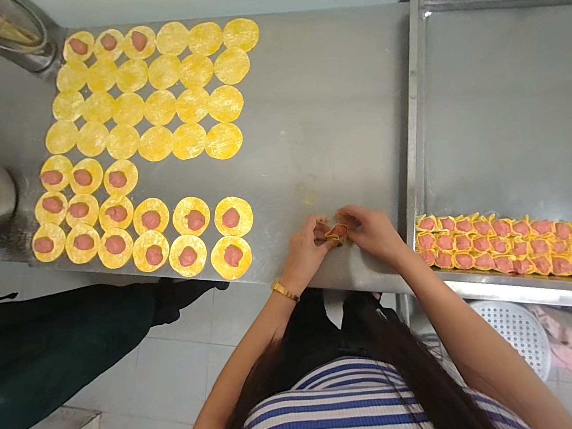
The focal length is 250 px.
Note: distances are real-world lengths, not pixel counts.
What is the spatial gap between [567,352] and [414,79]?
1386mm

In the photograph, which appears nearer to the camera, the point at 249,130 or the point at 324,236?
the point at 324,236

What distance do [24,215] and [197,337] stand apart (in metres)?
0.98

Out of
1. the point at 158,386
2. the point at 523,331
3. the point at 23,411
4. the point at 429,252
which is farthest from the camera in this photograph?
the point at 158,386

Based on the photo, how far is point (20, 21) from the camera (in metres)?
0.55

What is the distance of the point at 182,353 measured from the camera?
1.30 m

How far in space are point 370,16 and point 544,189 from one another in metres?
0.50

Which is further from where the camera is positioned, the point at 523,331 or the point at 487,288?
the point at 523,331

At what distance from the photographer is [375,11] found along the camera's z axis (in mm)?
564

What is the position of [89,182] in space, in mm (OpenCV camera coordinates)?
(-445, -71, 562)

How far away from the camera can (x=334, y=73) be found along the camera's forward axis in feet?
1.82

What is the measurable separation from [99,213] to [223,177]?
11.42 inches

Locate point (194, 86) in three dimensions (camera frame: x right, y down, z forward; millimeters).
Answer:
(-208, -292, 566)

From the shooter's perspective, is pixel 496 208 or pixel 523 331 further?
pixel 523 331

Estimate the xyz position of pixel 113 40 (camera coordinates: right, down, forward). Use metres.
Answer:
(-0.414, -0.418, 0.596)

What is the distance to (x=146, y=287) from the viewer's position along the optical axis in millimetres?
798

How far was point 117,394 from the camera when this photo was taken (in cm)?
121.1

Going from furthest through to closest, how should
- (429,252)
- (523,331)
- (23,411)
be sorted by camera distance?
(523,331) → (23,411) → (429,252)

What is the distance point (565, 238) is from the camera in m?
0.41

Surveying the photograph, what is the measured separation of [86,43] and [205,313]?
114.3 centimetres

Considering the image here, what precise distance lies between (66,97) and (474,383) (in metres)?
0.95

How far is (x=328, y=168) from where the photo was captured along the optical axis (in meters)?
0.51

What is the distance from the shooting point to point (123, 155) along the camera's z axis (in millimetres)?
563
